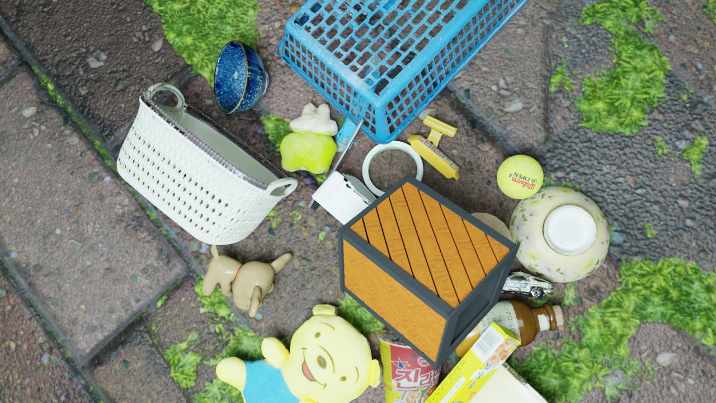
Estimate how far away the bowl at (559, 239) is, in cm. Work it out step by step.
Endpoints: (510, 233), (610, 233)
Actual size ≈ 14.4 cm
Size in the image = 610 - 510 = 100 px
Focal length ≈ 510 px
Distance from the camera = focal length · actual size / size in the image = 510 · 14.4 / 100 = 73.4 cm
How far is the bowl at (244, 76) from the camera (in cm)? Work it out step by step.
Endpoints: (236, 40), (236, 113)
Actual size ≈ 11.7 cm
Size in the image = 113 - 40 = 73 px
Distance from the camera = focal length · actual size / size in the image = 510 · 11.7 / 73 = 81.7 cm
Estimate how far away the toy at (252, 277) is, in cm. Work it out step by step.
Endpoints: (210, 250), (274, 281)
Actual size ≈ 10.6 cm
Size in the image = √((274 - 210)² + (281 - 250)²) = 71 px
Distance from the camera = focal length · actual size / size in the image = 510 · 10.6 / 71 = 76.1 cm
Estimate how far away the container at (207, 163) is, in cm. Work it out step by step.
Endpoints: (138, 98), (276, 204)
Actual size ≈ 25.9 cm
Size in the image = √((276 - 138)² + (204 - 98)²) = 174 px
Distance from the camera = focal length · actual size / size in the image = 510 · 25.9 / 174 = 75.9 cm
